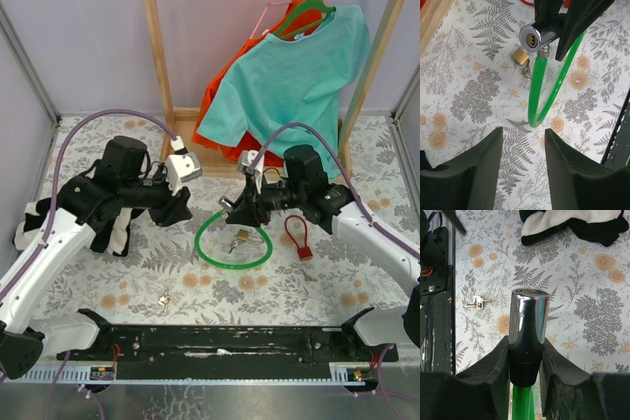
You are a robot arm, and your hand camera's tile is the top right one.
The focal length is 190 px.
The arm's lateral step to align the jaws with the lock cylinder seen at (539, 36) is 0.01 metres right.
Measured along the approach axis, the fingertips are short of the small brass padlock seen at (519, 56) by 0.26 metres.
With respect to the fingers, the small brass padlock seen at (519, 56) is located on the left.
